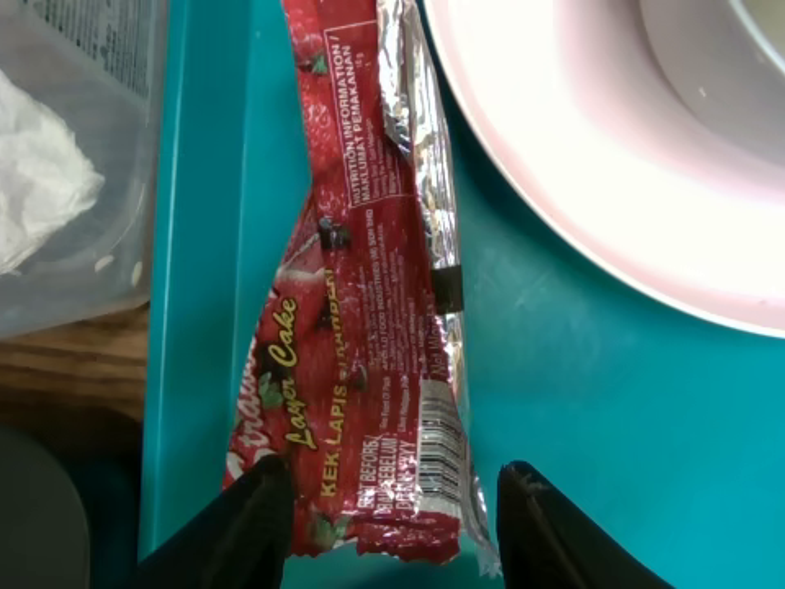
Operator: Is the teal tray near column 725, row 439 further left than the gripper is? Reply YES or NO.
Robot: NO.
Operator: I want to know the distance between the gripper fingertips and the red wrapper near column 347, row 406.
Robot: The Euclidean distance from the gripper fingertips to the red wrapper near column 347, row 406 is 0.04 m.
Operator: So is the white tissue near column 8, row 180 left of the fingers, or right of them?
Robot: From the hand's current position, the white tissue near column 8, row 180 is to the left.
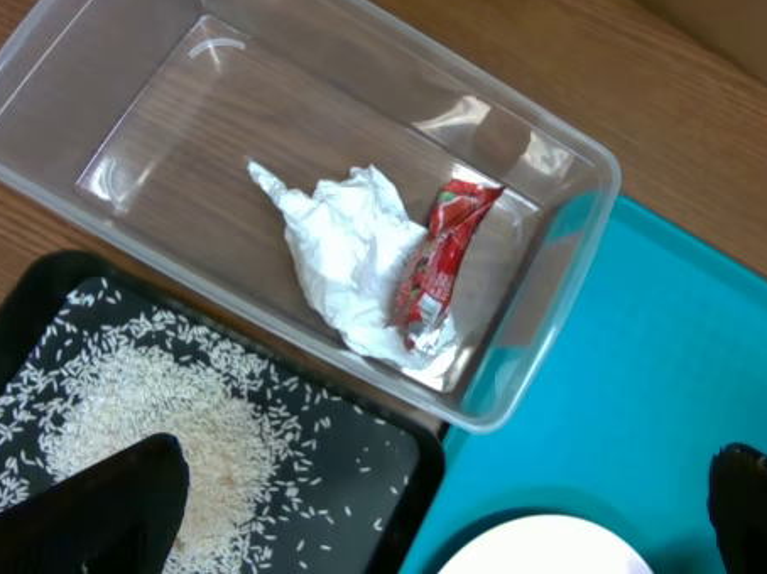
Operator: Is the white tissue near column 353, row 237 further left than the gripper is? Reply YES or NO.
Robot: YES.
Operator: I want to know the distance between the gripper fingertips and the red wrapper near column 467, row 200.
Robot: The Euclidean distance from the gripper fingertips to the red wrapper near column 467, row 200 is 0.31 m.
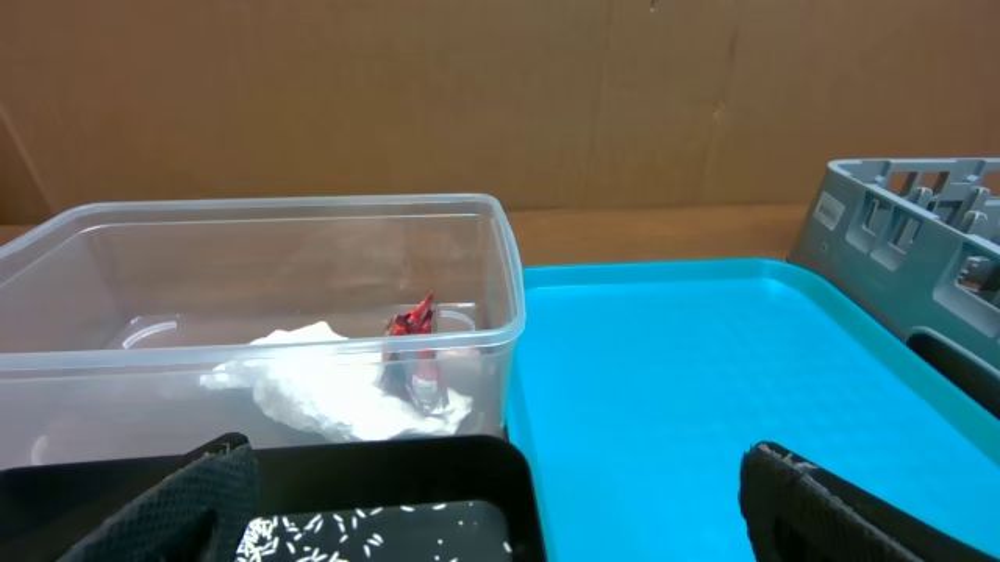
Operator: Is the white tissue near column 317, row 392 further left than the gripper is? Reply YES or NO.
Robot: YES.
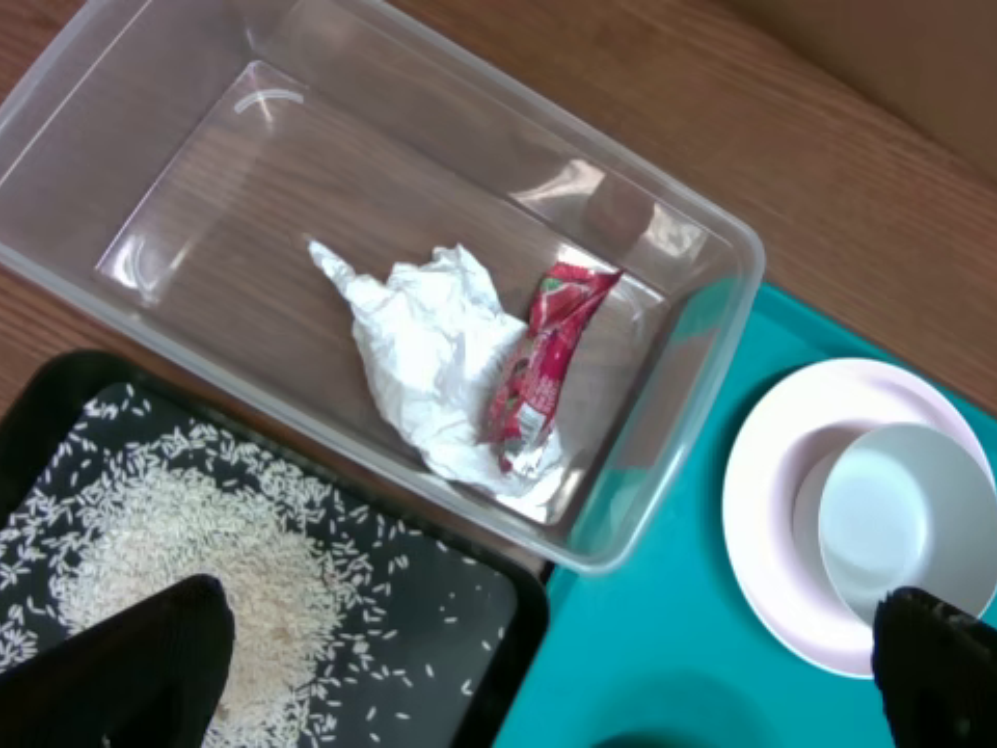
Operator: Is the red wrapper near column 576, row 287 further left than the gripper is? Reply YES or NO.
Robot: NO.
